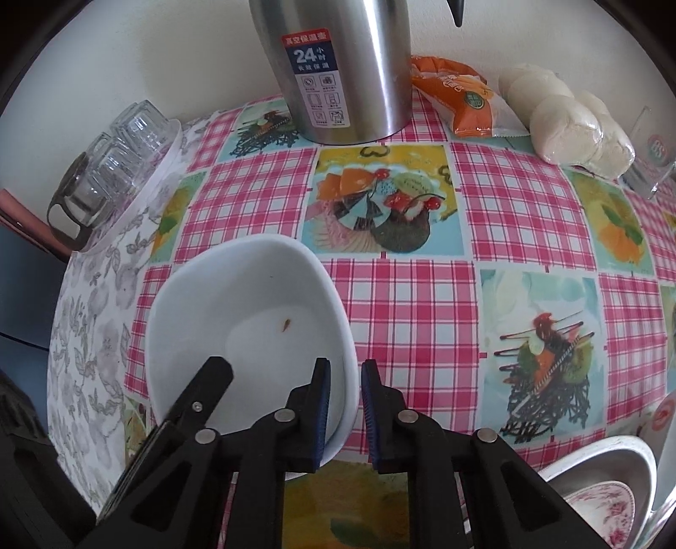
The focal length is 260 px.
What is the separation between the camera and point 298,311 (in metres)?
0.159

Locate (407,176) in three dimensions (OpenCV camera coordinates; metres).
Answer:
(0.051, -0.097, 0.187)

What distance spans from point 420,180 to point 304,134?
0.125 metres

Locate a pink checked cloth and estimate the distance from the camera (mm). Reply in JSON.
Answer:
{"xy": [405, 320], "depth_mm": 154}

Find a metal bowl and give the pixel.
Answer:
(609, 468)

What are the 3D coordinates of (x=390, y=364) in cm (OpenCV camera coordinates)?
(2.8, 3.9, 14.8)

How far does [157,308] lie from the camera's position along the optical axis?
115 mm

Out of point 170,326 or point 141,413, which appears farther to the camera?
point 141,413

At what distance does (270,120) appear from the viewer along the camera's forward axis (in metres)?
0.249

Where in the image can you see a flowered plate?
(599,510)

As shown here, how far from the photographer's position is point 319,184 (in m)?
0.198

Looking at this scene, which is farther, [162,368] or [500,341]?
[500,341]

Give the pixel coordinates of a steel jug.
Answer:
(347, 68)

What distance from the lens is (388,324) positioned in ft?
0.510

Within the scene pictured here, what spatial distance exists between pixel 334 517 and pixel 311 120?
1.013 feet

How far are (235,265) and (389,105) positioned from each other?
187 millimetres

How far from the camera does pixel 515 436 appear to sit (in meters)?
0.119

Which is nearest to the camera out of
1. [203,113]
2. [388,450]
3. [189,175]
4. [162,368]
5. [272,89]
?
[388,450]

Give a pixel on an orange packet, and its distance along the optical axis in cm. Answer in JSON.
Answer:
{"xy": [457, 97], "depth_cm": 16.4}

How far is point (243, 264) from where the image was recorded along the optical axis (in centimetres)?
12.8

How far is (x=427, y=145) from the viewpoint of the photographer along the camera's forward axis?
19.7cm

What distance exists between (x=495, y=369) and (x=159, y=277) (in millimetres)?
281
